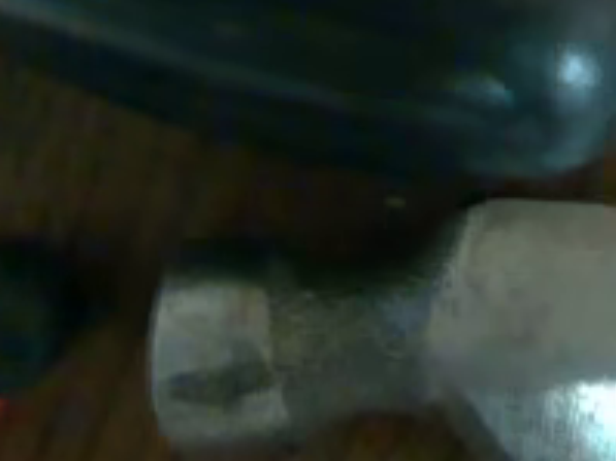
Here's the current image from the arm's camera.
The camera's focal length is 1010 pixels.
How far are pixel 453,413 and the hammer at 537,366 from each other in millimeters? -> About 7 mm
Give the depth of pixel 208,403 relative to the camera. Measure in millimeters. -> About 73 mm
Depth of pixel 1,450 from the viewer in millimeters? -> About 92 mm
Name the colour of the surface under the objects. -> Dark brown
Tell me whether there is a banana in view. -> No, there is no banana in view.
I'd like the distance from the camera to the hammer at 537,366. Measure in millimeters. -> About 64 mm
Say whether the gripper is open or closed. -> I can't tell, because the gripper's jaws aren't clearly visible in this view.
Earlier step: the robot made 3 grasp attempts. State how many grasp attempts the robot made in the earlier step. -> The robot made 3 grasp attempts.
